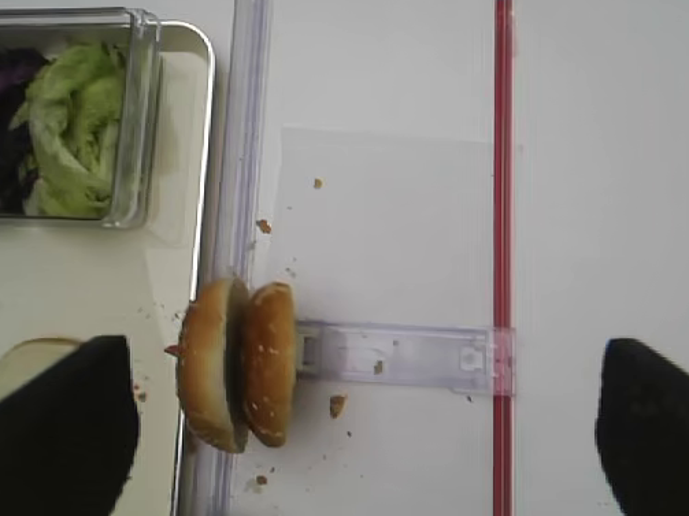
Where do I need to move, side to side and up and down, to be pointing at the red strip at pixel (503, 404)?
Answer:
right: 81 mm; down: 178 mm
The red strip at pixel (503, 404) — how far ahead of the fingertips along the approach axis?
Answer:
222 mm
